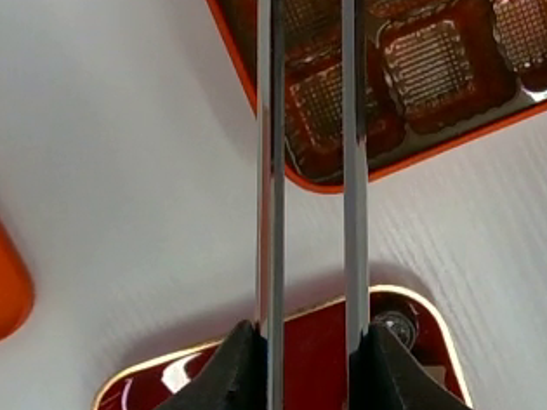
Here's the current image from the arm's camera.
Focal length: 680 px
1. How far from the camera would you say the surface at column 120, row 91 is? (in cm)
30.7
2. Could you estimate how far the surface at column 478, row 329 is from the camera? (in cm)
31.0
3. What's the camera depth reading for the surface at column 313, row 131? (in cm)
29.5
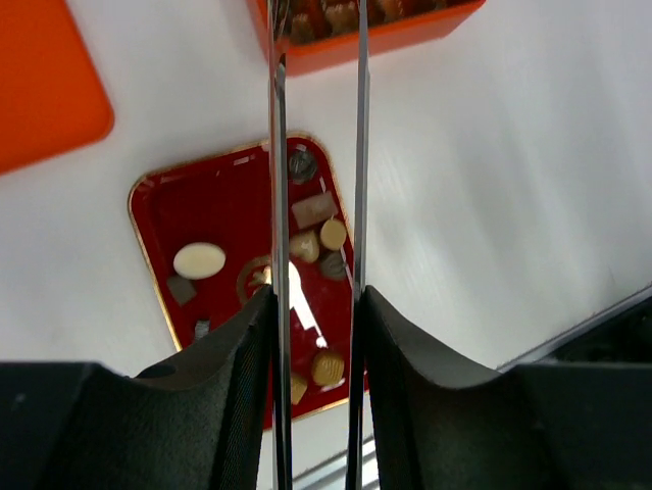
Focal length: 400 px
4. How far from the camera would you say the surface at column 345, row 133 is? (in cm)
35.6
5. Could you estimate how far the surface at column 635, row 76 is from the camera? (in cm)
40.4
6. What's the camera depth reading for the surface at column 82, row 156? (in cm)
31.8
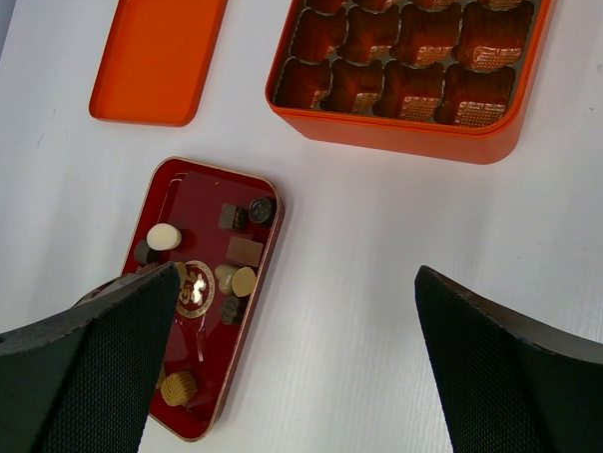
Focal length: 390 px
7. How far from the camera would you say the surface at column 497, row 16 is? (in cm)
25.3
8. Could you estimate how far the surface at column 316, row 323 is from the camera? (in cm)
31.5
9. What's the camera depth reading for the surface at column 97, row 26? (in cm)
54.8
